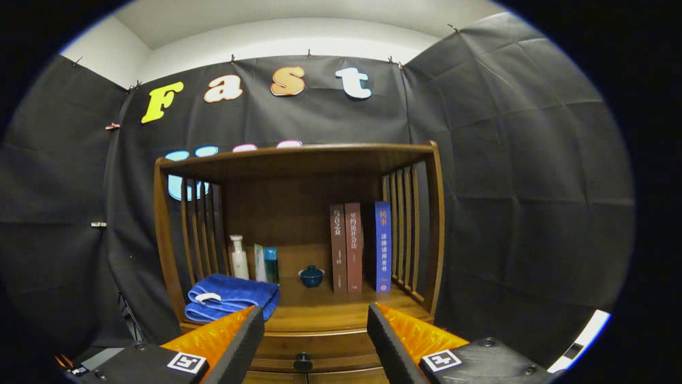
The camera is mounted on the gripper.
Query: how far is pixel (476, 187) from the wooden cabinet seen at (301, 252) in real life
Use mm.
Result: 787 mm
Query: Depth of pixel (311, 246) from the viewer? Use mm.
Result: 692 mm
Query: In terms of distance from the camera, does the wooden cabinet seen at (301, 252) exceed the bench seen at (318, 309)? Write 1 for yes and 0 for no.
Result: 1
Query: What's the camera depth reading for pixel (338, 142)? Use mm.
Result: 1147 mm
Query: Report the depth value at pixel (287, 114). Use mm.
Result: 1132 mm
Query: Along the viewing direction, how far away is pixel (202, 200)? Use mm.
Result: 525 mm
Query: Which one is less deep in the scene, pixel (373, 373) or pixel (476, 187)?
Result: pixel (373, 373)
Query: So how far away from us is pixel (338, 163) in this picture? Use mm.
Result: 501 mm
